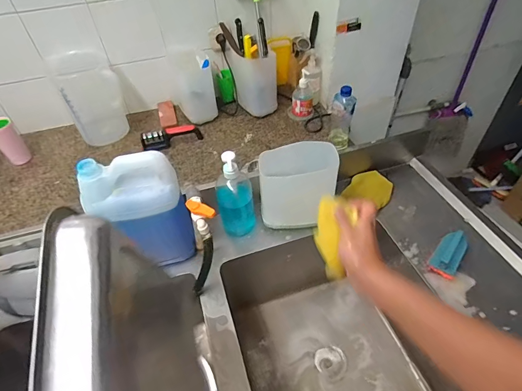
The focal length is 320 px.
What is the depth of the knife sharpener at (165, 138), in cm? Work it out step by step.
Opposite edges: (141, 143), (200, 131)
True size across the line of sight ≈ 20.9 cm
Size in pixels = √((200 - 141)² + (143 - 131)²) = 60 px
Depth = focal length × true size / size in pixels = 320 × 20.9 / 60 = 111.5 cm
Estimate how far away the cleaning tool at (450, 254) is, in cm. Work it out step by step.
Opposite edges: (463, 231), (438, 274)
True size across the line of sight ≈ 11.9 cm
Size in pixels = √((463 - 438)² + (274 - 231)²) = 50 px
Depth = focal length × true size / size in pixels = 320 × 11.9 / 50 = 76.2 cm
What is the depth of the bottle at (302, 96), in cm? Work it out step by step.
Opposite edges: (302, 77), (302, 119)
True size across the line of sight ≈ 14.9 cm
Size in pixels = 119 - 77 = 42 px
Depth = focal length × true size / size in pixels = 320 × 14.9 / 42 = 113.5 cm
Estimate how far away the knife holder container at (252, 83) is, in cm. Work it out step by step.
Opposite edges: (259, 56), (259, 117)
True size across the line of sight ≈ 22.7 cm
Size in pixels = 117 - 56 = 61 px
Depth = focal length × true size / size in pixels = 320 × 22.7 / 61 = 119.1 cm
